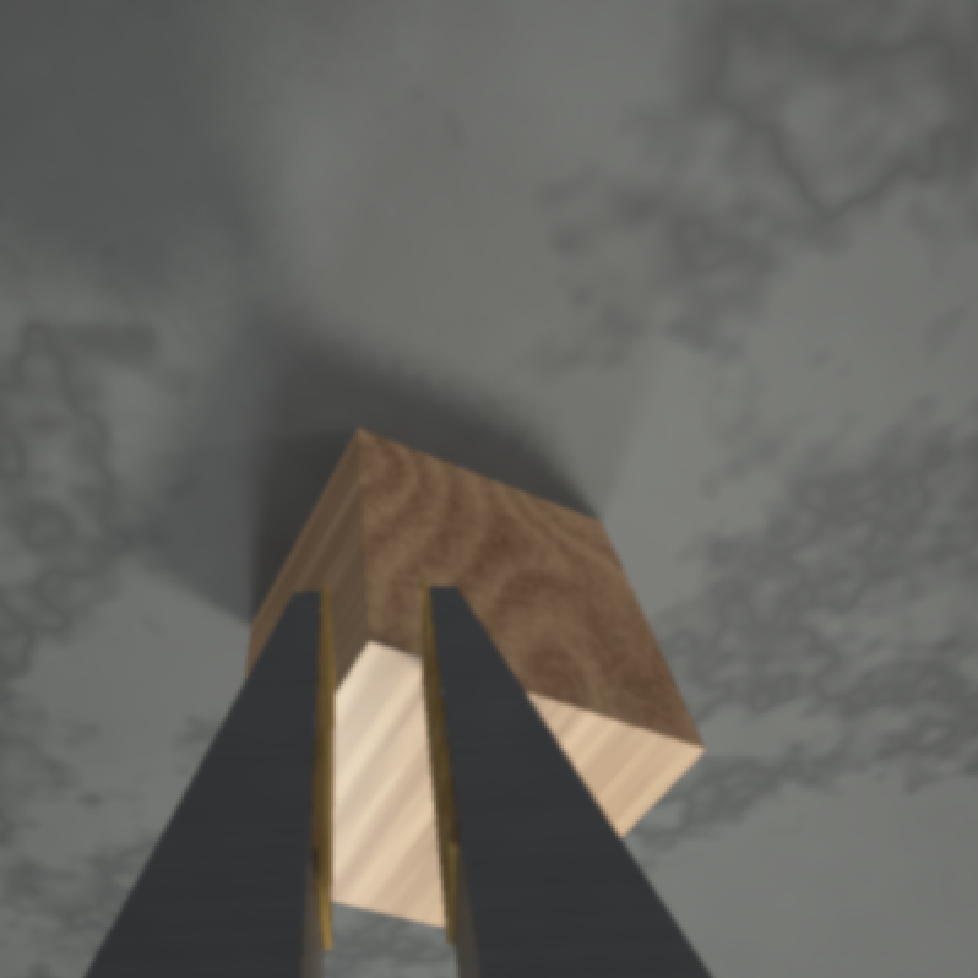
Question: Is point (x=170, y=535) within 3 centimetres of the gripper's line of approach? Answer yes or no.
Answer: No.

Question: gripper pushed 3 centimetres where it points... still short of the cube @ (x=535, y=618)? Answer yes or no.
Answer: No.

Question: How much left-right adjustment before the fingers are lined up with the cube @ (x=535, y=618), in centimeters? Roughly is fine.
Answer: Right: 3 centimetres.

Question: how far forward along the tool axis is point (x=170, y=535) relative to the finger tips
In centimeters, please. Roughly is fine.
Answer: About 6 centimetres.

